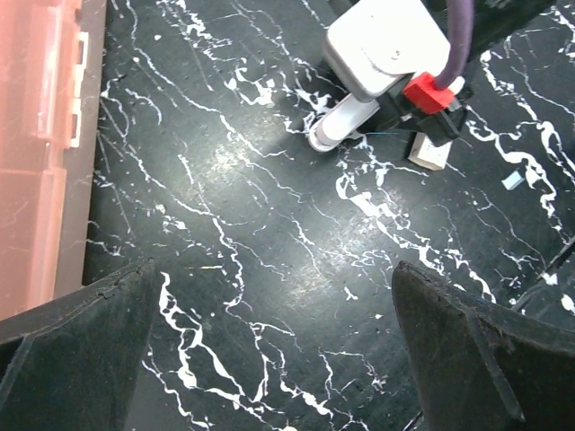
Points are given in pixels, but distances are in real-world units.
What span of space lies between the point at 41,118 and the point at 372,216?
0.27 meters

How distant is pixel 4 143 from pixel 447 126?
24.1 cm

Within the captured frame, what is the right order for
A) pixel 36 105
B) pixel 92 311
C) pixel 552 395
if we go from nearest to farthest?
1. pixel 552 395
2. pixel 92 311
3. pixel 36 105

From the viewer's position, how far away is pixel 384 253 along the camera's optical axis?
0.36 meters

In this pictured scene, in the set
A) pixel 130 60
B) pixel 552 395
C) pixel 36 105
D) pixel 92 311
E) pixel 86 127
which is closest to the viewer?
pixel 552 395

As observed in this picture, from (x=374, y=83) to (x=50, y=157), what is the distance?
0.17 metres

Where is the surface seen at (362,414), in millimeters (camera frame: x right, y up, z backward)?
(70, -185, -358)

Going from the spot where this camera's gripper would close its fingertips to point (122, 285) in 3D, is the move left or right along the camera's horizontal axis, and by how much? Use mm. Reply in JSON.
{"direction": "left", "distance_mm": 44}

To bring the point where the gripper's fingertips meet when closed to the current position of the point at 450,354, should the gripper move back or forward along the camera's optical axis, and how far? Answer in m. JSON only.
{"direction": "back", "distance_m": 0.050}

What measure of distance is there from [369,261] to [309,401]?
13.8 centimetres

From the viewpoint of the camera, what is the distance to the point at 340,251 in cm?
35.6

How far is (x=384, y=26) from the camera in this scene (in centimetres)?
18.3

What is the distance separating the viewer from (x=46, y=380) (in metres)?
0.08

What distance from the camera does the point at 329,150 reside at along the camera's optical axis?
0.35 meters

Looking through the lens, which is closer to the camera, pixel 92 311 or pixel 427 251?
pixel 92 311

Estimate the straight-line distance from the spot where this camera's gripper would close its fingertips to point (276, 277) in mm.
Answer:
200

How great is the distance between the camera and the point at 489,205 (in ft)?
1.26

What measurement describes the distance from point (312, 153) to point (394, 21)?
176 millimetres

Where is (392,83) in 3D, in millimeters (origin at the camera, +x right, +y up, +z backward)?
(51, 64, -190)

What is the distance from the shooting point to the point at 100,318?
0.10 m

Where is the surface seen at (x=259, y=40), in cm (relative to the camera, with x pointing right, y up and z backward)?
(-2.5, 15.6, -34.6)

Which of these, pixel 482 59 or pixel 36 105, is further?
pixel 482 59

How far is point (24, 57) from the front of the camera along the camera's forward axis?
186 mm

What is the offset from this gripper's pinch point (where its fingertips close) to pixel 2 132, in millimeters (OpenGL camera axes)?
(-132, 59, -33)

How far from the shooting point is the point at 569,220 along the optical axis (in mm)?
399

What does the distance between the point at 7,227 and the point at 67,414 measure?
0.16 metres
